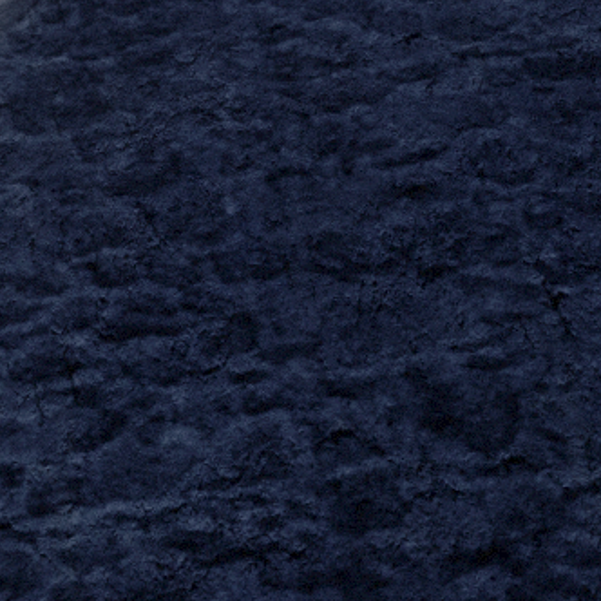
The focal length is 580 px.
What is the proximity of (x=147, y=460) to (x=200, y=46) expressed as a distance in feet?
6.30

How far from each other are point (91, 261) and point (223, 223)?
58cm

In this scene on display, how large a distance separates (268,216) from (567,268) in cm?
120

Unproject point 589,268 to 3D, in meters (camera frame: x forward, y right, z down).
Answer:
(2.38, 1.11, -0.10)

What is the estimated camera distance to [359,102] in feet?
8.90

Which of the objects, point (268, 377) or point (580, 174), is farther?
point (580, 174)

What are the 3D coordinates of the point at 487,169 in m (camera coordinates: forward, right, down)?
(2.57, 0.76, -0.51)

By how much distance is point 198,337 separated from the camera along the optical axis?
2.29 metres

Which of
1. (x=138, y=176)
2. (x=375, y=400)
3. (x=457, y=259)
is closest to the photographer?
(x=375, y=400)

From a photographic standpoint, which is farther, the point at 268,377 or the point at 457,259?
the point at 457,259

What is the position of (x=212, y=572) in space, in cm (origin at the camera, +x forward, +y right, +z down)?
(194, -31, 98)

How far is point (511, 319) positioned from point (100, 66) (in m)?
2.16

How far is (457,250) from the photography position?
242cm

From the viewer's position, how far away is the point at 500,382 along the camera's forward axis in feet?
7.21

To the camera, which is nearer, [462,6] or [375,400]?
[375,400]

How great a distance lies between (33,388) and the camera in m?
2.21

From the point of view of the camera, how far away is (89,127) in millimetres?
2699

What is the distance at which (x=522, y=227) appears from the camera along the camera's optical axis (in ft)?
8.05

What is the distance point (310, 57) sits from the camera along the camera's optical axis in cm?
282

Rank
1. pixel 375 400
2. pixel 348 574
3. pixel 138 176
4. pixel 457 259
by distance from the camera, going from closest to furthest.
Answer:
1. pixel 348 574
2. pixel 375 400
3. pixel 457 259
4. pixel 138 176

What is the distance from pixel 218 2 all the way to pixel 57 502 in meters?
2.38

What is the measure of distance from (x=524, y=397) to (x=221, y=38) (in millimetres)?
2078

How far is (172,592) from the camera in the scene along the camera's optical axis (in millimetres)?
1910
